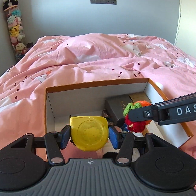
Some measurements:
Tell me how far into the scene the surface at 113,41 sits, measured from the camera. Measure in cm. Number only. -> 62
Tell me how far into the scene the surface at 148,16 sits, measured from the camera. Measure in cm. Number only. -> 153
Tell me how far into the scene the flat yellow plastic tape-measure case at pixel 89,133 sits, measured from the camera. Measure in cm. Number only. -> 13
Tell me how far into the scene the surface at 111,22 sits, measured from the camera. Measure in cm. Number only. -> 162
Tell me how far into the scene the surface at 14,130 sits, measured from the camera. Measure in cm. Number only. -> 19
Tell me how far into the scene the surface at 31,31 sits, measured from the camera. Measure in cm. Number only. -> 145
